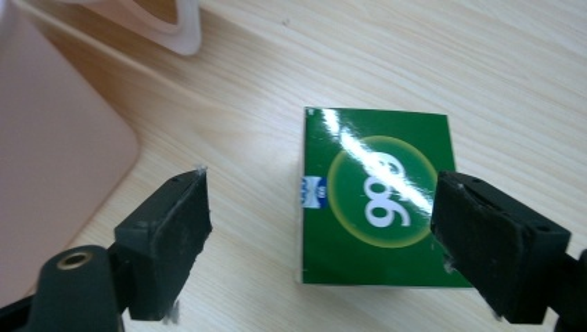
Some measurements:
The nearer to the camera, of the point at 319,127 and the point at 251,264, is the point at 319,127.
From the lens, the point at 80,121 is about 0.160 m away.
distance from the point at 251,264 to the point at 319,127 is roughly 0.106 m
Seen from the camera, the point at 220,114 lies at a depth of 0.237 m.
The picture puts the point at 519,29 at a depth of 0.277 m.
